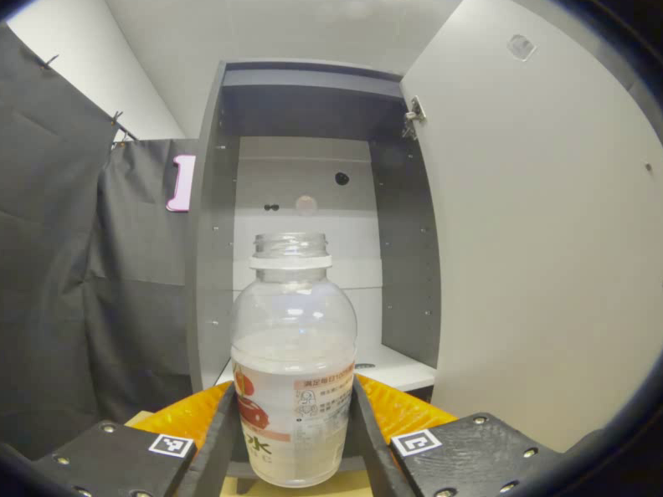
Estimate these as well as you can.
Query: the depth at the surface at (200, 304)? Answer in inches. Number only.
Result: 11.6
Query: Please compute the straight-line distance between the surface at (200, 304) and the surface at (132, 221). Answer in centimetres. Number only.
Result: 87.4
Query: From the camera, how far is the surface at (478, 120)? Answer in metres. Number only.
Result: 0.272
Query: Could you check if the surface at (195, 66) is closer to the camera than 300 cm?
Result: Yes
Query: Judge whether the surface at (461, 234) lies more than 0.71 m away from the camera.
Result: No
